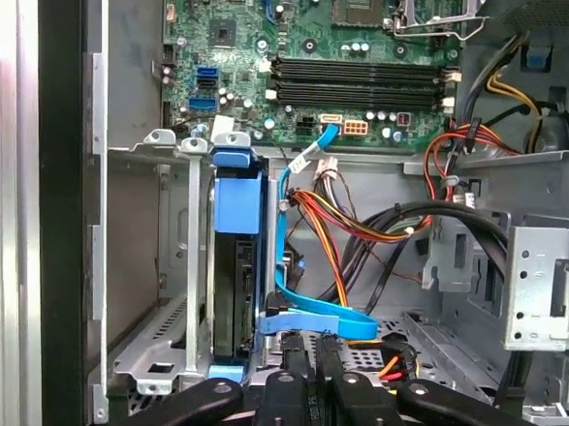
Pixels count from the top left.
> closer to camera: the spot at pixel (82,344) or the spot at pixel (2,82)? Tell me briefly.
The spot at pixel (82,344), by the look of it.
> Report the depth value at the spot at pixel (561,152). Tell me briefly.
Maybe 19.2 cm.
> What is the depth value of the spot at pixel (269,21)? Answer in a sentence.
That's 31.5 cm.
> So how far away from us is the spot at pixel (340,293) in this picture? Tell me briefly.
Roughly 27.4 cm from the viewpoint.
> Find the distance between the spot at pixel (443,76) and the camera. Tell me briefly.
30.6 cm, roughly.
